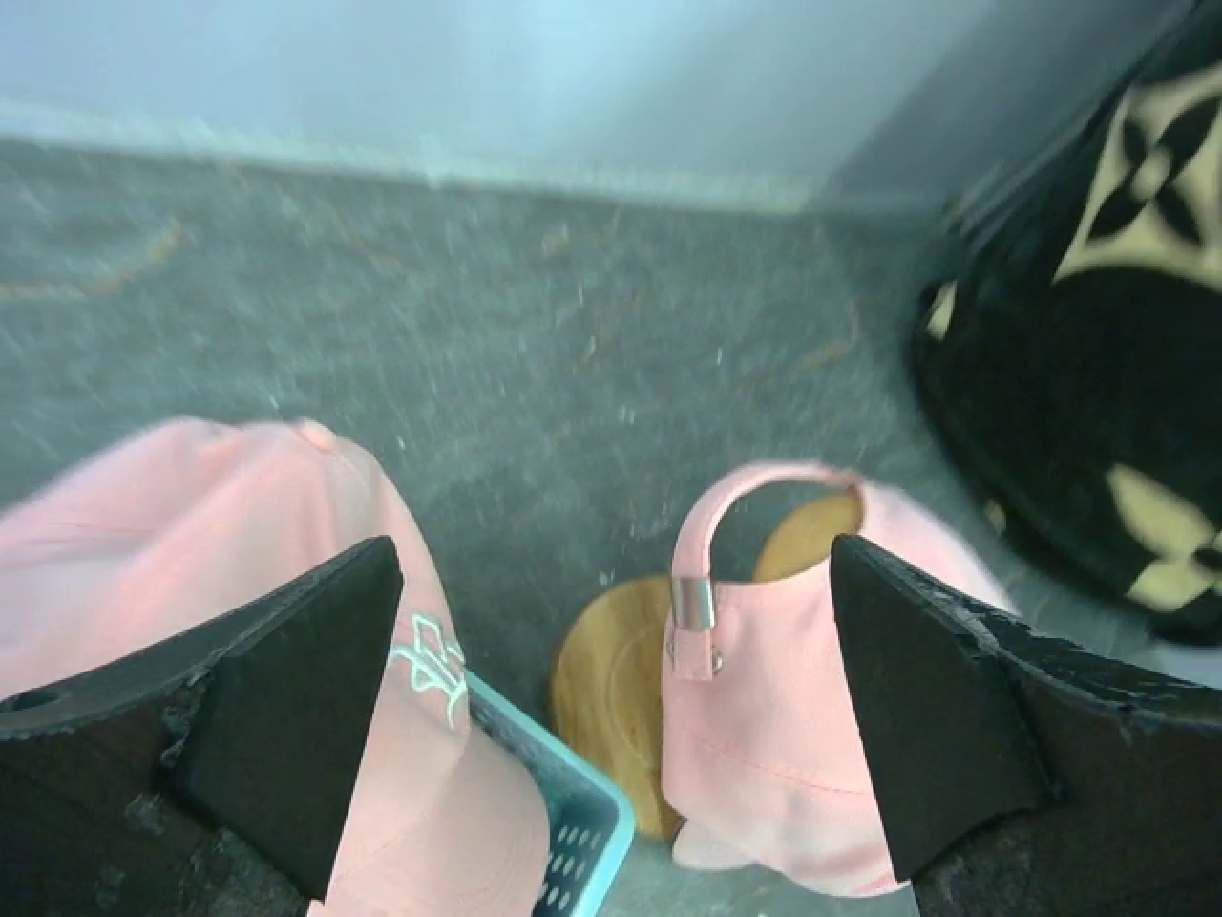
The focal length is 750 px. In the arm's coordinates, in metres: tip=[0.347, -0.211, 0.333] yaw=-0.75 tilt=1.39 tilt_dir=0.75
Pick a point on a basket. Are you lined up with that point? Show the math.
Basket: pixel (592, 816)
Going straight down, the gripper lands at: (451, 704)
Gap right in the image ≈ 0.091 m
Gap up in the image ≈ -0.036 m
Image right, in the arm's axes = (cos(yaw), sin(yaw)) = (cos(-0.75), sin(-0.75)) = (0.732, -0.682)
Image up, in the arm's axes = (-sin(yaw), cos(yaw)) = (0.682, 0.732)
Move = gap right × image right + gap up × image up = 0.091 × (0.732, -0.682) + (-0.036) × (0.682, 0.732) = (0.042, -0.088) m
Goal = tip + move = (0.347, -0.211) + (0.042, -0.088) = (0.389, -0.299) m
Distance to move = √(0.042² + (-0.088)²) = 0.098 m
Lined up (within 0.02 m)? 0.098 ≥ 0.02, so no
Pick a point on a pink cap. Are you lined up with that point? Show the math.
Pink cap: pixel (193, 516)
Going straight down, the gripper lands at: (451, 704)
Gap right in the image ≈ -0.094 m
Gap up in the image ≈ 0.036 m
Image right, in the arm's axes = (cos(yaw), sin(yaw)) = (cos(-0.75), sin(-0.75)) = (0.732, -0.682)
Image up, in the arm's axes = (-sin(yaw), cos(yaw)) = (0.682, 0.732)
Move = gap right × image right + gap up × image up = -0.094 × (0.732, -0.682) + 0.036 × (0.682, 0.732) = (-0.044, 0.090) m
Goal = tip + move = (0.347, -0.211) + (-0.044, 0.090) = (0.303, -0.121) m
Distance to move = √((-0.044)² + 0.090²) = 0.100 m
Lined up (within 0.02 m)? 0.100 ≥ 0.02, so no
